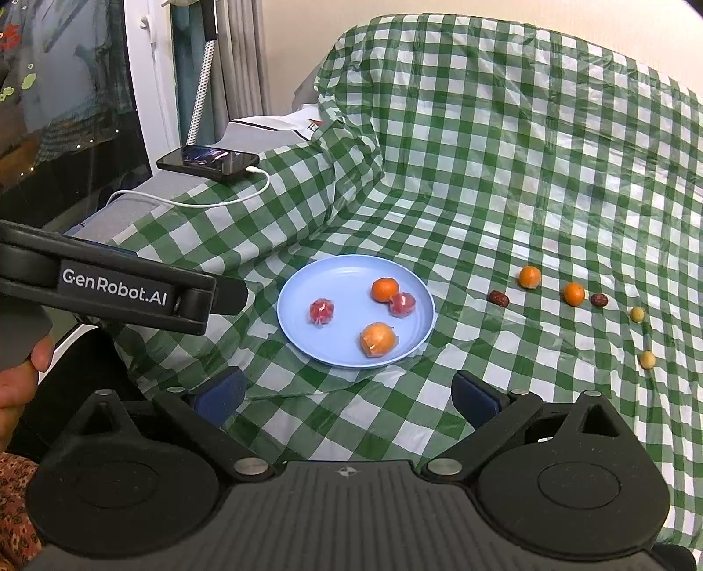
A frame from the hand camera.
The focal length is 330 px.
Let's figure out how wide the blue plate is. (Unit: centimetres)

It's about 19.8 centimetres across.

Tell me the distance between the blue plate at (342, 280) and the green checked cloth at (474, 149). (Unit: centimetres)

roughly 40.0 centimetres

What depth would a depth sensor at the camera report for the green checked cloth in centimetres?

That's 59.1 centimetres.

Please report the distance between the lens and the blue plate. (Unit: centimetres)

It's 46.9 centimetres away.

